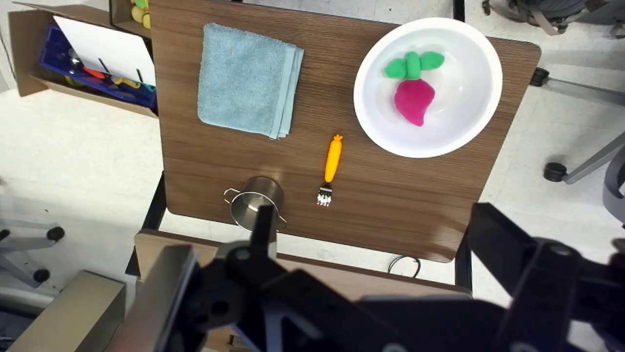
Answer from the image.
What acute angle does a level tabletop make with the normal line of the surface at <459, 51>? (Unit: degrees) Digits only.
42
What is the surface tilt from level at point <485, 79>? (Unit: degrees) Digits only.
52
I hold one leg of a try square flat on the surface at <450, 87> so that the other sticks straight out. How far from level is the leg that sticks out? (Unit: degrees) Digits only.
68
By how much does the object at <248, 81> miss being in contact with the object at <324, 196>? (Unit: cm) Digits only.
7.9
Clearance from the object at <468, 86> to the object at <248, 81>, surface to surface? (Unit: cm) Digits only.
9.2
